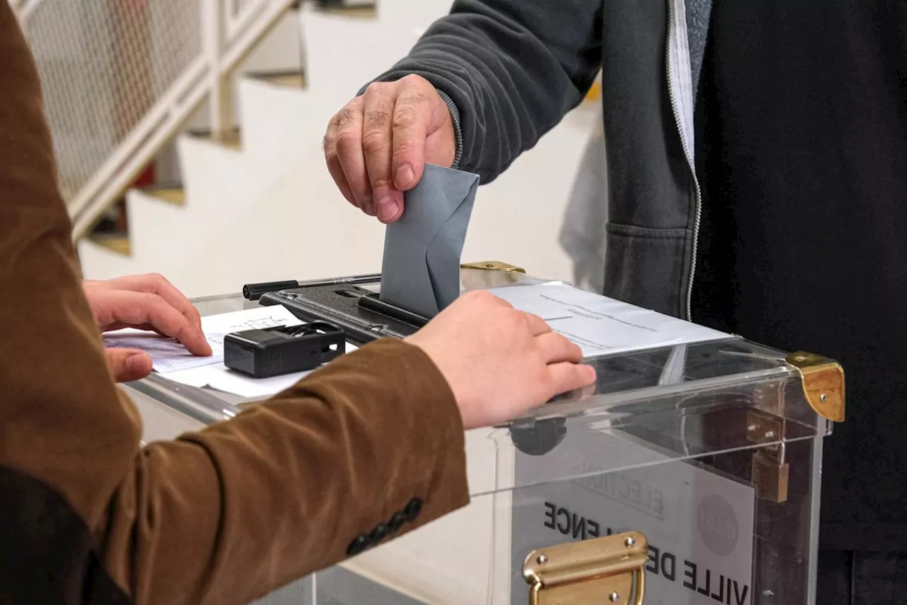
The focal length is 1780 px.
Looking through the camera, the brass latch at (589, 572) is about 128 cm away.
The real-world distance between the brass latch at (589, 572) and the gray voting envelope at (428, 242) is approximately 28 cm.
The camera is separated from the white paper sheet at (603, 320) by 148 cm.
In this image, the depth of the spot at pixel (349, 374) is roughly 112 cm.
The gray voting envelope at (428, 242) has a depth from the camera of 138 cm.
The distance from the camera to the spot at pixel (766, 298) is 167 cm.
